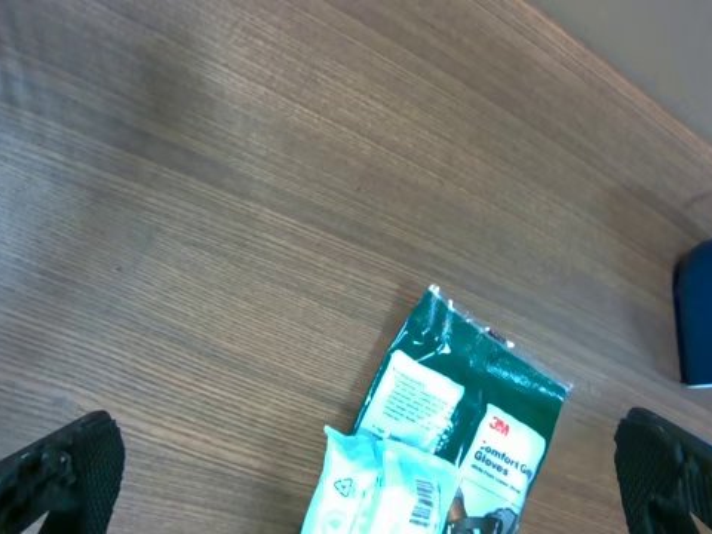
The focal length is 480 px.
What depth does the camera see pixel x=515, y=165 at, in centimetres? Estimated at 34.6 centimetres.
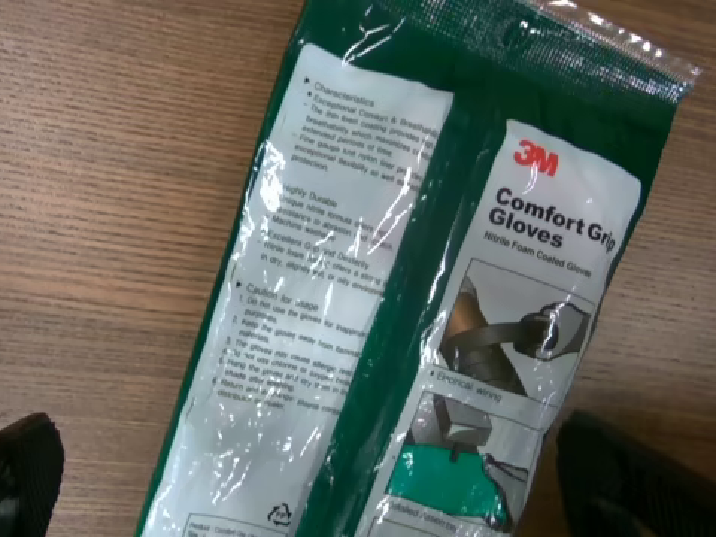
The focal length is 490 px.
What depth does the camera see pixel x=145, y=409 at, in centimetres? Estimated at 16.0 centimetres.
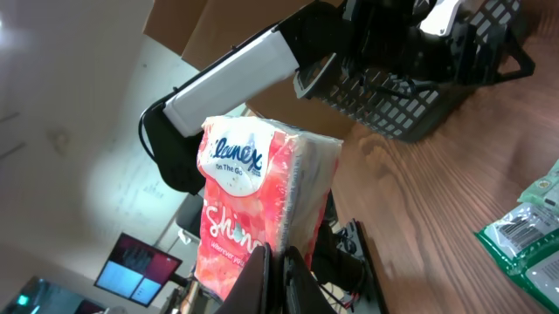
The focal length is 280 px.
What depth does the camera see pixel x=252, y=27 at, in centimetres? Estimated at 89.4 centimetres.
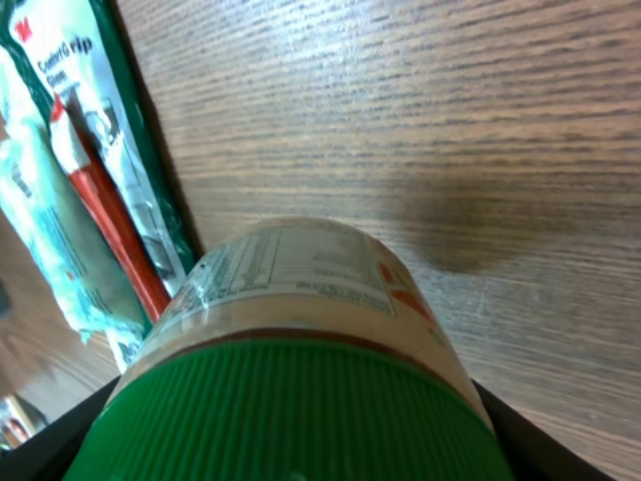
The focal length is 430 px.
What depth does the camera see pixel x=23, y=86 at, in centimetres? Estimated at 21.4 centimetres.
